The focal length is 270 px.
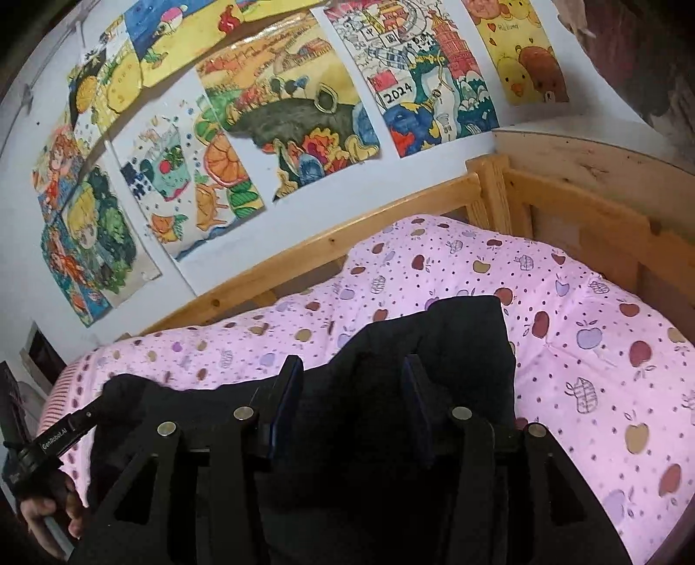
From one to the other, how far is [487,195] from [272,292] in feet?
1.493

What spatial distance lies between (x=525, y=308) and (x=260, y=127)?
49.5 cm

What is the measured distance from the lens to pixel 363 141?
446mm

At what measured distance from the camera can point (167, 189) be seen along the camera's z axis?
438mm

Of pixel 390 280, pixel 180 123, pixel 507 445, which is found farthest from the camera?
pixel 180 123

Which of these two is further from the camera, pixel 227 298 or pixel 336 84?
pixel 227 298

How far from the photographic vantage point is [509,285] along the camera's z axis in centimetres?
19.6

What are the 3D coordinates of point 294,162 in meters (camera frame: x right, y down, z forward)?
(-0.103, -0.245, 0.455)

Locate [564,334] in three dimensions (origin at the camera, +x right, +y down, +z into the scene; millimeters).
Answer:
(148, 28, 139)

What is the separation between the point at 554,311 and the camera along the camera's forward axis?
156 mm

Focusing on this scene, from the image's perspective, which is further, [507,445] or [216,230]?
[216,230]

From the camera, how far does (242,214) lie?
1.605 feet

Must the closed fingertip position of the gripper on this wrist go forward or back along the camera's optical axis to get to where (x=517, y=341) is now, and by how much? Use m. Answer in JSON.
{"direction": "forward", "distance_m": 0.032}

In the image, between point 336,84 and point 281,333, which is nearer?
point 281,333

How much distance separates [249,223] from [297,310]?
279 millimetres

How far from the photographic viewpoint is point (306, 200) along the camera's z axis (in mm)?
493

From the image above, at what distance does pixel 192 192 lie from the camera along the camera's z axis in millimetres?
451

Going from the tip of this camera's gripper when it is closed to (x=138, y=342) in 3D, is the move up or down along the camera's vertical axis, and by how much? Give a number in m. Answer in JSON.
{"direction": "down", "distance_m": 0.046}

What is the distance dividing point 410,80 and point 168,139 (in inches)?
19.24

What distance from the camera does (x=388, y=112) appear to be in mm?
414

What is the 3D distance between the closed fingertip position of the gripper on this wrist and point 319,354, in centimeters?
14.1

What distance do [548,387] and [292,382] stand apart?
146mm

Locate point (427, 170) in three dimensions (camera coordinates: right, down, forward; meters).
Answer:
(0.154, -0.243, 0.479)

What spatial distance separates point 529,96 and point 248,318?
29.13 inches

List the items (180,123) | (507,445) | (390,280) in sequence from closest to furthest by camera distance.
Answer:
(507,445)
(390,280)
(180,123)

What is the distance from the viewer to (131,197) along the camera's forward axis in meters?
0.424

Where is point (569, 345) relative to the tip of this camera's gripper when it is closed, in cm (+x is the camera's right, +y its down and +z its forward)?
(14.5, -0.2, 0.3)
